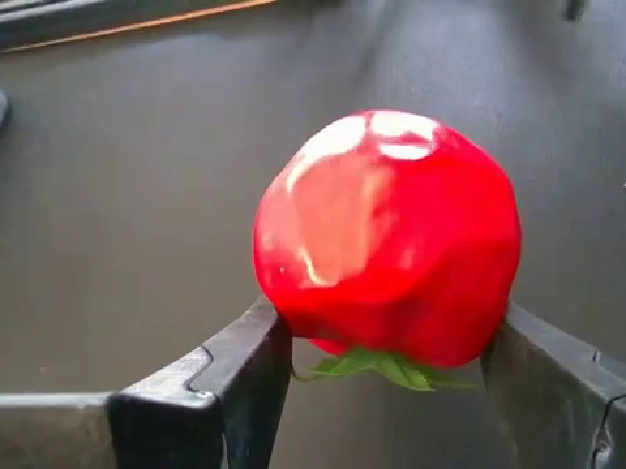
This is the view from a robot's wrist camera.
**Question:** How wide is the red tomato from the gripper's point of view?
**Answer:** Approx. 5.6 cm

